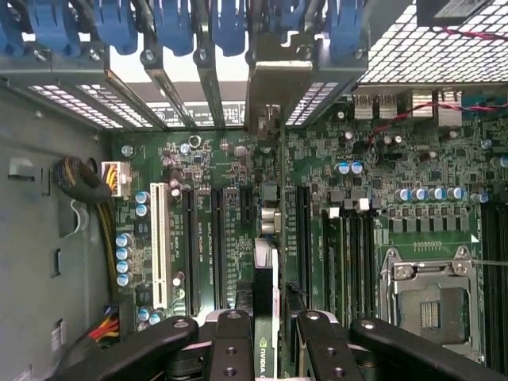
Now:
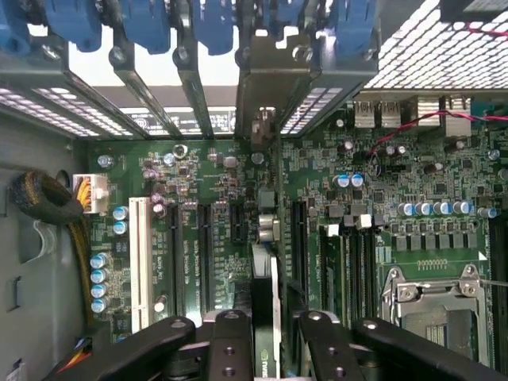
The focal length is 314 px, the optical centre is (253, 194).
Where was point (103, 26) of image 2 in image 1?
[139, 33]
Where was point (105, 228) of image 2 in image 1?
[128, 211]
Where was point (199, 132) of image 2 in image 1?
[212, 124]
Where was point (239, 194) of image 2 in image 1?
[248, 180]
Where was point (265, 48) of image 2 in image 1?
[271, 49]
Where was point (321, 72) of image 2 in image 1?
[318, 69]
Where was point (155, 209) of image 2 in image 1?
[173, 193]
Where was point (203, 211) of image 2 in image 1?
[216, 195]
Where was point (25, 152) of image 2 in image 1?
[63, 141]
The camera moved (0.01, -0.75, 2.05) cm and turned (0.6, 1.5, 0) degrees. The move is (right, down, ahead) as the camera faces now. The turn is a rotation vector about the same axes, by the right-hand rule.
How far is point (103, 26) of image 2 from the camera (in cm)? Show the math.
In image 1: (139, 33)
Lens distortion: small
With the camera's turn undone = (139, 33) rotated by (-0.6, -1.5, 0) degrees = (130, 36)
Disparity in x = 130 - 103 = 27 px
Pixels from centre = 130 - 253 = -123 px
Depth = (focal length * move right - pixels from centre * move ahead) / disparity = (314 * 0.01 - (-123) * 2.05) / 27 = (3.14 - (-252.15)) / 27 = 255.29 / 27 = 9.5 cm
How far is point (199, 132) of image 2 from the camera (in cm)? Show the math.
In image 1: (212, 124)
Lens distortion: small
With the camera's turn undone = (212, 124) rotated by (-0.6, -1.5, 0) degrees = (204, 127)
Disparity in x = 204 - 199 = 5 px, too small to triangulate
Depth: about 19.4 cm
